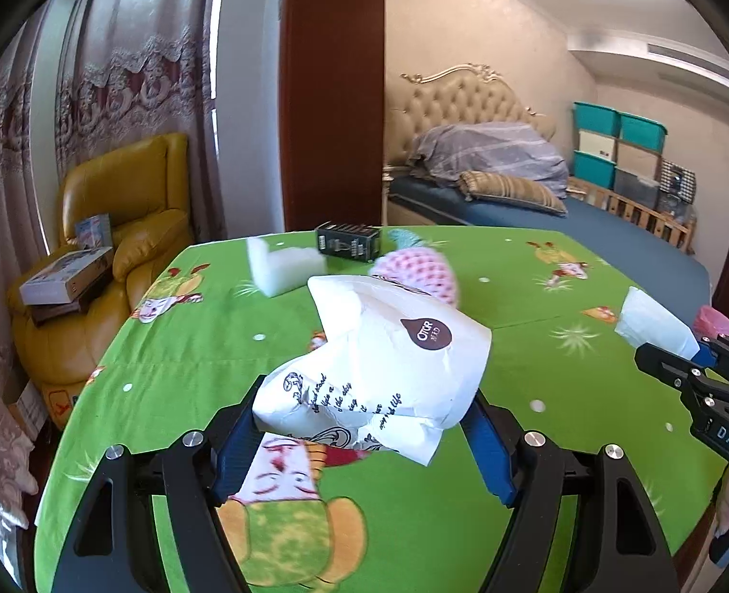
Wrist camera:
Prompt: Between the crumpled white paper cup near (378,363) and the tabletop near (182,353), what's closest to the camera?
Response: the crumpled white paper cup

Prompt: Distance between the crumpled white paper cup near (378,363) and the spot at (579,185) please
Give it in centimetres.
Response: about 388.0 cm

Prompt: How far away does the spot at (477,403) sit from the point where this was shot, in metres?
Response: about 0.089 m

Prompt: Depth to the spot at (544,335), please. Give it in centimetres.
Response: about 26.9 cm

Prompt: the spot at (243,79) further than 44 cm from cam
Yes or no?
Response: yes

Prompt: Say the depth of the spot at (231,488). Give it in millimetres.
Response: about 63 mm

